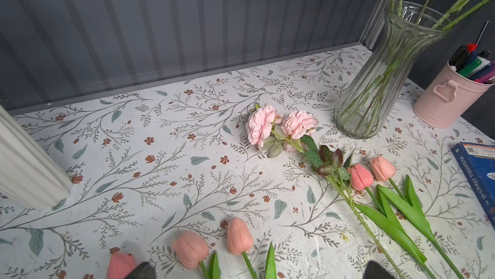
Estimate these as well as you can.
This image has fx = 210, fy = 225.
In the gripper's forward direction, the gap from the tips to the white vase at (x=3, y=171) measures 5.5 inches.
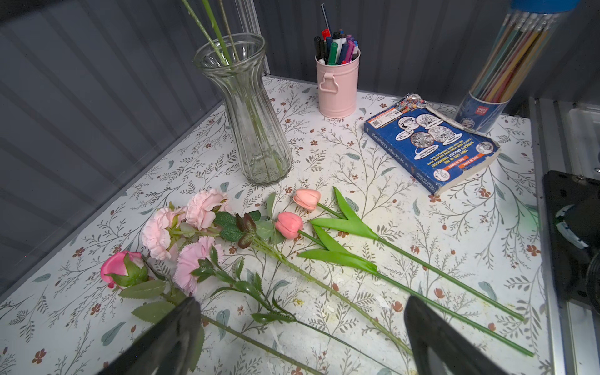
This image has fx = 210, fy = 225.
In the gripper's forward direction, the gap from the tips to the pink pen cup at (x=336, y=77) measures 16.2 inches.
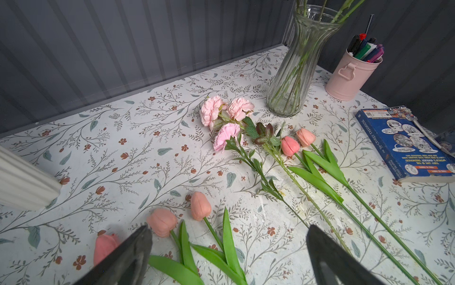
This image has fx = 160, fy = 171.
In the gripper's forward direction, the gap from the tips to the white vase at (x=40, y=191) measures 5.3 inches.
